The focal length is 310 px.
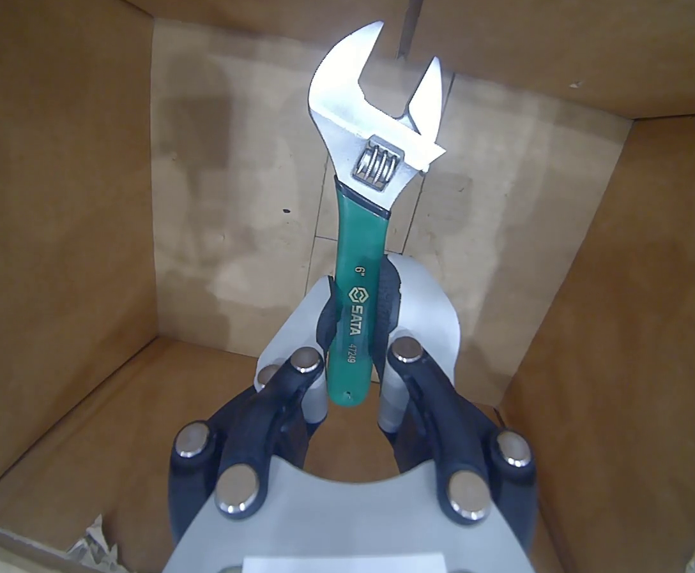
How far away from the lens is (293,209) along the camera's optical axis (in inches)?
8.11

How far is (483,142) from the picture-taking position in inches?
7.05

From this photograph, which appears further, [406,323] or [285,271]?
[285,271]

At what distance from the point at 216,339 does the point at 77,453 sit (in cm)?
10.8

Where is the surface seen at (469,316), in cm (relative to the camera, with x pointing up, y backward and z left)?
(-2.3, -22.7, -9.0)

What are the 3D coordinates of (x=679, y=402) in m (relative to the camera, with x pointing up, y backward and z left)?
(-0.052, -0.120, -0.148)

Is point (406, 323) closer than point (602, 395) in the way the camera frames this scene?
Yes

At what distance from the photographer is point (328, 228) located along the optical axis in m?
0.206

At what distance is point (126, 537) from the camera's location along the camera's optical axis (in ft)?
0.431

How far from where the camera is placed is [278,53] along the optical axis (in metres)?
0.165

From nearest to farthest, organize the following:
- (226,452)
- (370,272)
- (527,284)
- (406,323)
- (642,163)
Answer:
(226,452)
(406,323)
(370,272)
(642,163)
(527,284)

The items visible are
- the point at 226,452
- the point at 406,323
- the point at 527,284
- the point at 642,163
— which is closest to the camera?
the point at 226,452

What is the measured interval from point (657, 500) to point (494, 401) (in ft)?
0.445

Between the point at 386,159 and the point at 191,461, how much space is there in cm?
9.9

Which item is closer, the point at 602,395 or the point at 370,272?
the point at 370,272

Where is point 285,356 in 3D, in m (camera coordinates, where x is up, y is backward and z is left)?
(-0.021, -0.092, 0.019)

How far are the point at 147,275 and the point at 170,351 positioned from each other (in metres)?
0.061

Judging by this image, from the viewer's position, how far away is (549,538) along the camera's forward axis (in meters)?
0.175

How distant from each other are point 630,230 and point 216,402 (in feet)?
0.905

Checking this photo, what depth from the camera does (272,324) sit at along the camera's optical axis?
0.780 feet

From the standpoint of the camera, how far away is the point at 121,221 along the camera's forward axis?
189mm

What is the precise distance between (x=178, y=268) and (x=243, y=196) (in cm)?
7.5

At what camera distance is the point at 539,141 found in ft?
0.572
